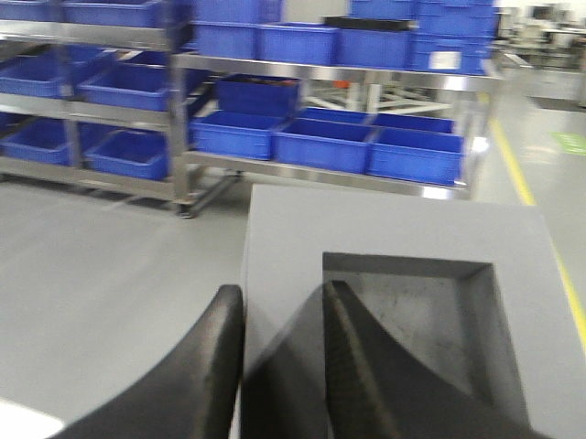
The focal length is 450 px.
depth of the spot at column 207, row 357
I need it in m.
0.081

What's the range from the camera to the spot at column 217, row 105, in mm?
2679

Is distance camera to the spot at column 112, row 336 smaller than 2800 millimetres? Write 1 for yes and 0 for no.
1

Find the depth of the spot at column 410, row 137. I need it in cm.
238.2

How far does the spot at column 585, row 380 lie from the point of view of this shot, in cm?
11.9

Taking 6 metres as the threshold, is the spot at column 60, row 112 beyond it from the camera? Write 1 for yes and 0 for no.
0

